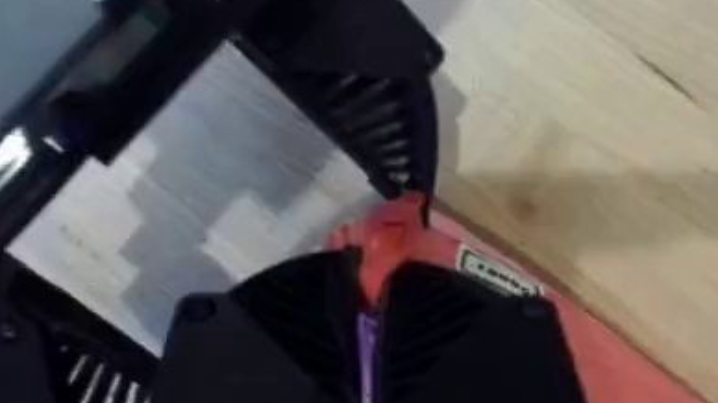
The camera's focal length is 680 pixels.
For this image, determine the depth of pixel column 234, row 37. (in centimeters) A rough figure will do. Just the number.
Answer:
18
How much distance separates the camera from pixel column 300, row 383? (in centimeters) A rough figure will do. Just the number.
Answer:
15
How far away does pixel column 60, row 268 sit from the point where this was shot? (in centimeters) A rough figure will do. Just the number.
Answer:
33
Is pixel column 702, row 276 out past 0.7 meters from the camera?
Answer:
no
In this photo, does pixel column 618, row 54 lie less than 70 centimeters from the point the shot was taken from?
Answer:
yes
